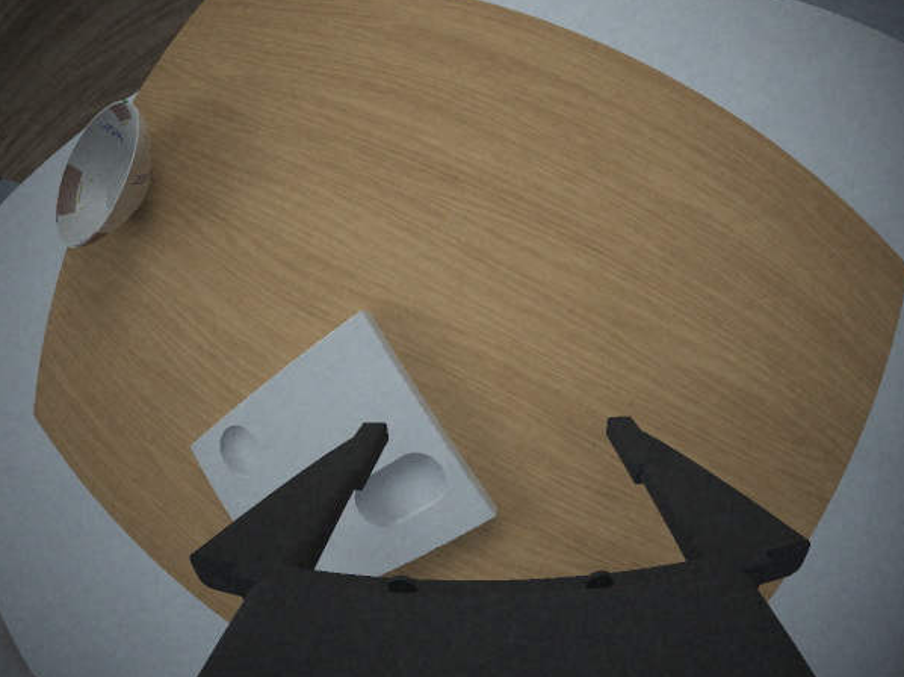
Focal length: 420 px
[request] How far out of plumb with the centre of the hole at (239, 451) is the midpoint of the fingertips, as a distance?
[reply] ~13.3cm
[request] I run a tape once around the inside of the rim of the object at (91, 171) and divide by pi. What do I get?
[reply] ~9.5cm
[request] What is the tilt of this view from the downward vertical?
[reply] ~8 degrees
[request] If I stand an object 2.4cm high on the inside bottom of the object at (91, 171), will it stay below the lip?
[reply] yep
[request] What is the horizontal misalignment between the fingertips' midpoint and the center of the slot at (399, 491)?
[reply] ~5.6cm
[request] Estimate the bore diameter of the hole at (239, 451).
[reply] ~2.8cm
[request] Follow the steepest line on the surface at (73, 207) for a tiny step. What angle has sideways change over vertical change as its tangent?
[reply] ~30 degrees
